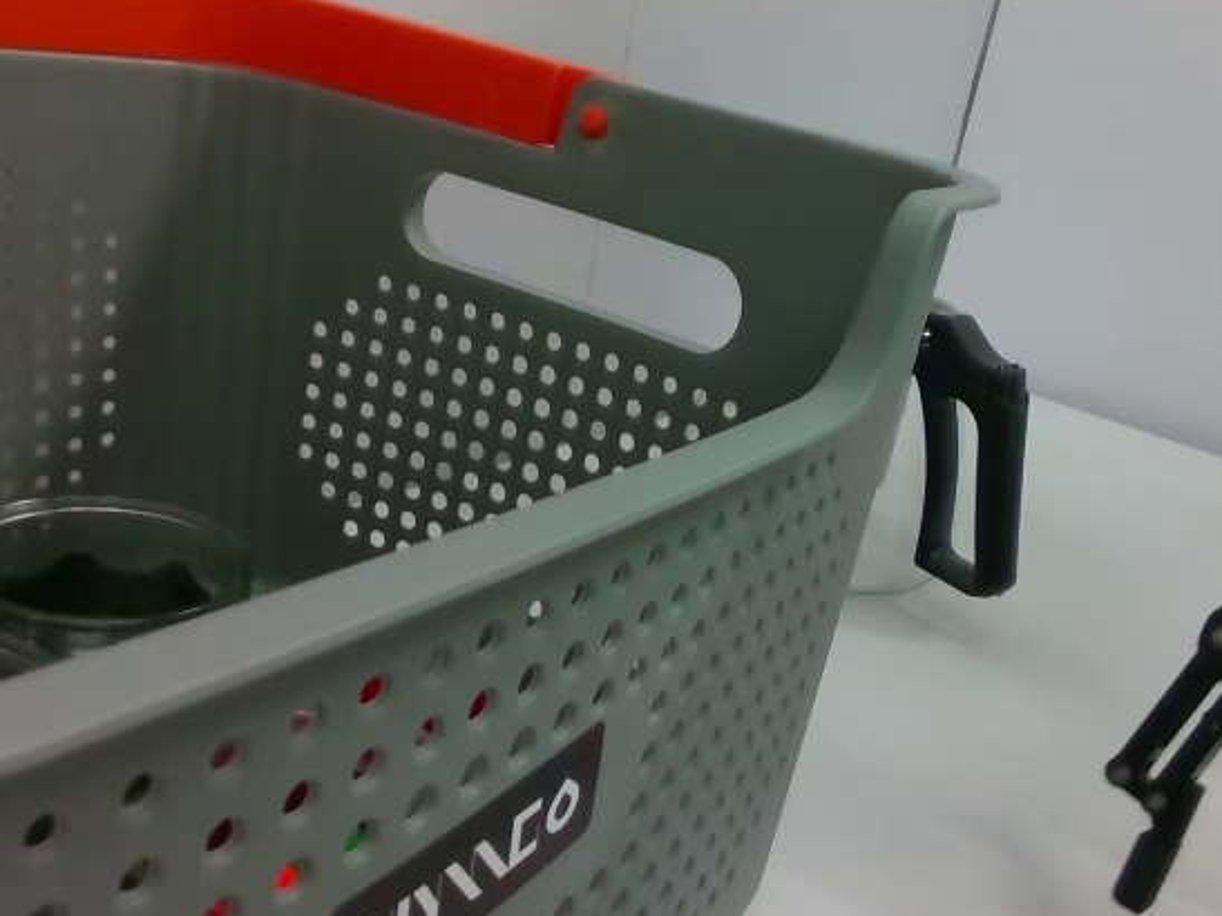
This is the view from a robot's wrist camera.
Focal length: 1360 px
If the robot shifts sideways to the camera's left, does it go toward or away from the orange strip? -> toward
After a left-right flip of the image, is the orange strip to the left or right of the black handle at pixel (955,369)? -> right
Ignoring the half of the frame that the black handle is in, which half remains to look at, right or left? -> left
